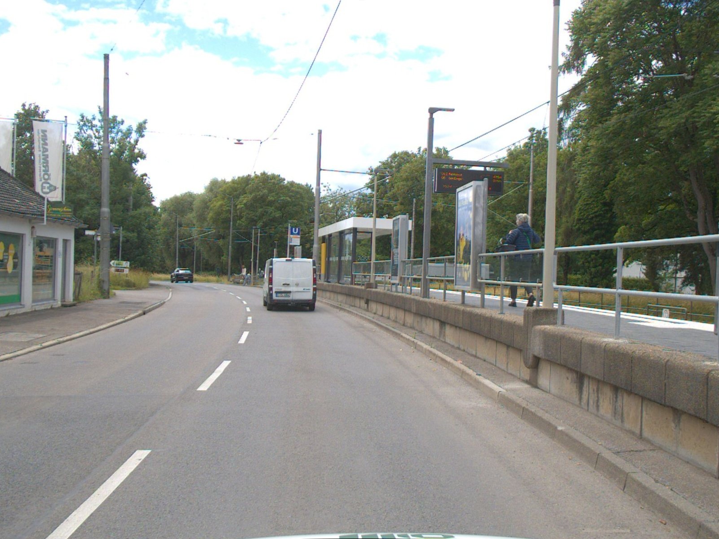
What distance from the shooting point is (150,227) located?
5660cm

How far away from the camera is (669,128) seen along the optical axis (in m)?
26.8

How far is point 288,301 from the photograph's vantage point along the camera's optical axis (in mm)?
26797

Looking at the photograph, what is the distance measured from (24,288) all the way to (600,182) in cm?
2691

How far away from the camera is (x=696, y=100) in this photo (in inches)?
1083

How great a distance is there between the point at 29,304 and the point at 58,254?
3.13 metres

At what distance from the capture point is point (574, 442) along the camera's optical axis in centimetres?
636

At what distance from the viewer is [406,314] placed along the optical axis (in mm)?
19304

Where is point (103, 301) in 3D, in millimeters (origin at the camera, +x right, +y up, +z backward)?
(-10658, -1252, -30184)

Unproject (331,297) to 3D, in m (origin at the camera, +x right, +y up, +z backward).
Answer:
(-1.36, -1.31, -35.43)

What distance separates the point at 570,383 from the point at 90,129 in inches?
2041

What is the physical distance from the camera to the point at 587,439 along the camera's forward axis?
6165 millimetres

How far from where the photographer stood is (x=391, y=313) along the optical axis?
2138cm

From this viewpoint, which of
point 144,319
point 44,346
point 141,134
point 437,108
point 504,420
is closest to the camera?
point 504,420

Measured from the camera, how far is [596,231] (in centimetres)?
4202

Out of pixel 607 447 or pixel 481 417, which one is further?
pixel 481 417

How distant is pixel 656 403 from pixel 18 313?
59.1 feet

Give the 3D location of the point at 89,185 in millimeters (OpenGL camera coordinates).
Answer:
(-19787, 5901, -53169)

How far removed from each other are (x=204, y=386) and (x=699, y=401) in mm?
6237

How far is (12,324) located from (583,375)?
1451cm

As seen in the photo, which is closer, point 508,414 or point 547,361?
point 508,414

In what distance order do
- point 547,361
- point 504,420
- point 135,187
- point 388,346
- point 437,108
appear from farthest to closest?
point 135,187, point 437,108, point 388,346, point 547,361, point 504,420

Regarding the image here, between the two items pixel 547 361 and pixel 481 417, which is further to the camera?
pixel 547 361
